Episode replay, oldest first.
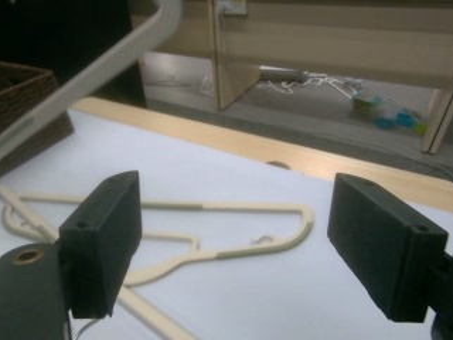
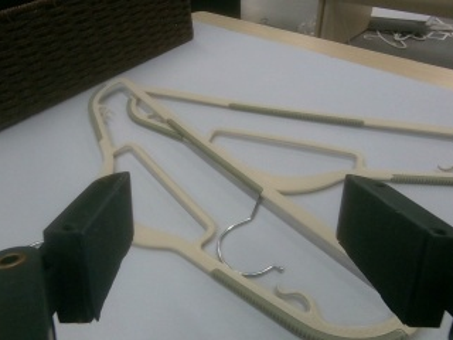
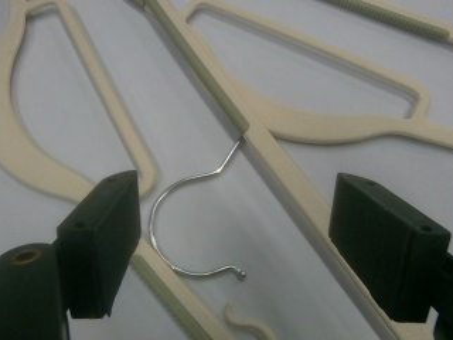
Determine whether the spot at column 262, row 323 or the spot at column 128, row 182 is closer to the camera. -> the spot at column 128, row 182
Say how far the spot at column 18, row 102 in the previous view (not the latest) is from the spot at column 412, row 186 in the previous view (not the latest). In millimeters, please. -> 442 millimeters
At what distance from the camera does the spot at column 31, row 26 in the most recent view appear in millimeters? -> 190 millimeters
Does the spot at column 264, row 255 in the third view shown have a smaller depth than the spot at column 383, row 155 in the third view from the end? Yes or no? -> yes
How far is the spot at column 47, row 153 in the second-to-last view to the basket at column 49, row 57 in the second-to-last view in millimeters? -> 134 millimeters
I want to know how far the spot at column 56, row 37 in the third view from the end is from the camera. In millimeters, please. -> 1071 millimeters
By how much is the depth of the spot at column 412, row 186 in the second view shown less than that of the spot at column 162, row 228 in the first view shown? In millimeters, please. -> 106 millimeters
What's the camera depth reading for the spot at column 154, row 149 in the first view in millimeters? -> 518 millimeters
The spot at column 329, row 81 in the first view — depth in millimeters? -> 2339 millimeters
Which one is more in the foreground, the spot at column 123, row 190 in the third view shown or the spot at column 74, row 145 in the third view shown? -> the spot at column 123, row 190 in the third view shown
